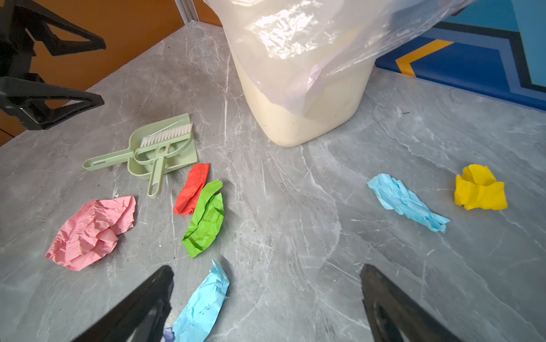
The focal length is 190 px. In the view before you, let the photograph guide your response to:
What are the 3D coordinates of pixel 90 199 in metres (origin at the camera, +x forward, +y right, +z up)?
(0.346, -0.317, -0.058)

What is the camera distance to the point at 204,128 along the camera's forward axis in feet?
1.30

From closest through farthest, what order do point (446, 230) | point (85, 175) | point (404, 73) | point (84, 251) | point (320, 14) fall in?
point (320, 14), point (446, 230), point (84, 251), point (85, 175), point (404, 73)

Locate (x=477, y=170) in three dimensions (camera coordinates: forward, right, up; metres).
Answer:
(0.245, 0.270, -0.007)

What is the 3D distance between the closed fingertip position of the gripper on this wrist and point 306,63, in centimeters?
13.9

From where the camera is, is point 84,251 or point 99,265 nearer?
point 84,251

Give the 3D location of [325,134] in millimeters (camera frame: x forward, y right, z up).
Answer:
(339, 105, 50)

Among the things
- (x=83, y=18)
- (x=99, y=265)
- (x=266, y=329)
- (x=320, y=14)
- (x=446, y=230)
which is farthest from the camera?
(x=83, y=18)

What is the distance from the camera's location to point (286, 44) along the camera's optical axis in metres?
0.15

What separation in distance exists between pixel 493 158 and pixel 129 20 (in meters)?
0.91

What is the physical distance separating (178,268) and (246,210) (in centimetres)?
11.6

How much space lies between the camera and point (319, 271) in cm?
23.4

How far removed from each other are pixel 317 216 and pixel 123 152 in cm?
35.9

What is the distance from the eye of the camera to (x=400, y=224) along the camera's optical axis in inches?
9.72

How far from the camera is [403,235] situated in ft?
0.79

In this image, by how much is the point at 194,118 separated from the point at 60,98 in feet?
0.69

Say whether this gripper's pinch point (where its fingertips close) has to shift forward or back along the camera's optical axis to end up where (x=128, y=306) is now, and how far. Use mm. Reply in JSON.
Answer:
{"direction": "back", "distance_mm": 26}

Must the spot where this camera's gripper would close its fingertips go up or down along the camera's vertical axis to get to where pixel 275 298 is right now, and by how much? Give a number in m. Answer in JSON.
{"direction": "down", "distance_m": 0.097}

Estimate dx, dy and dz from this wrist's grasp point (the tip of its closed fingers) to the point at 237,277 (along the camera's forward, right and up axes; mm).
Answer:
(150, -36, -83)

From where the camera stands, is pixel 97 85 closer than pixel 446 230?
No

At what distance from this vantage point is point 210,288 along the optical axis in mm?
223

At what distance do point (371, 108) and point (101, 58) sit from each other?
0.76 meters

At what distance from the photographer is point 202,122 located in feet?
1.33

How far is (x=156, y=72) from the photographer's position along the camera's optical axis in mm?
538

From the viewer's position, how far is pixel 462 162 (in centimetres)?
27.7

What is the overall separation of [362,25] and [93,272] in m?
0.42

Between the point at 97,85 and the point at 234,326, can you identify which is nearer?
the point at 234,326
